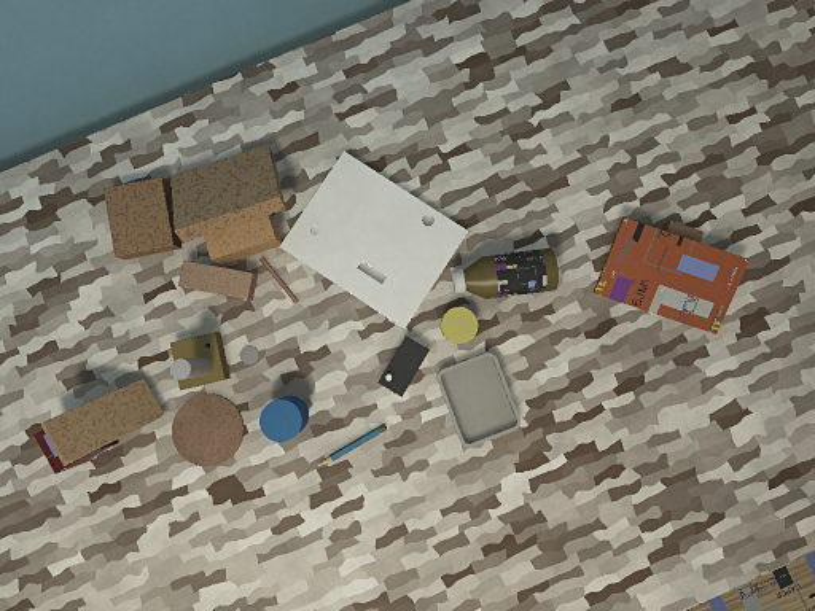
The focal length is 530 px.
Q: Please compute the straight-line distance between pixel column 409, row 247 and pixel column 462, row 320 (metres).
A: 0.12 m.
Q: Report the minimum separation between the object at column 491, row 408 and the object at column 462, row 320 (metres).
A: 0.02 m.
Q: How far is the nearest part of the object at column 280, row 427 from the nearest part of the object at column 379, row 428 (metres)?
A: 0.05 m.
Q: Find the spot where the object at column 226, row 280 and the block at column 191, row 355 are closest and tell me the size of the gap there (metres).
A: 0.05 m.
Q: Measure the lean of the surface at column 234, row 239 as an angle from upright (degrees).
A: 90°.
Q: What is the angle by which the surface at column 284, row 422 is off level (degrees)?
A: 0°.
